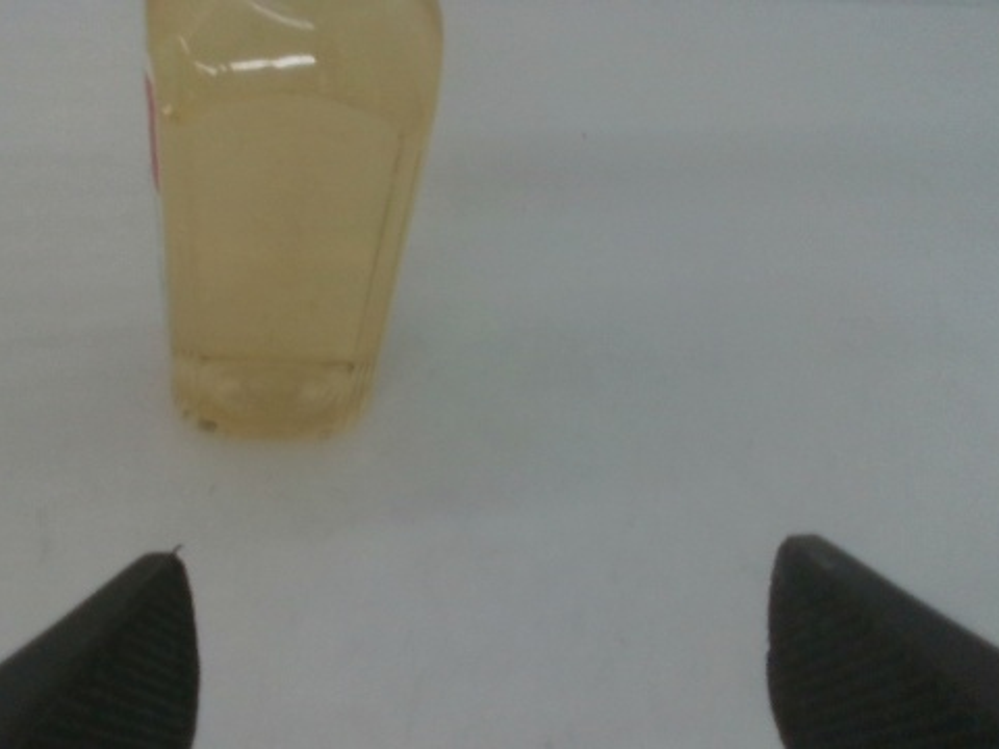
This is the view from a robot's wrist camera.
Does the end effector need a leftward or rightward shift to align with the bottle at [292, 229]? left
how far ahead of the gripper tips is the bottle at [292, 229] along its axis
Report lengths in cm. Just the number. 11
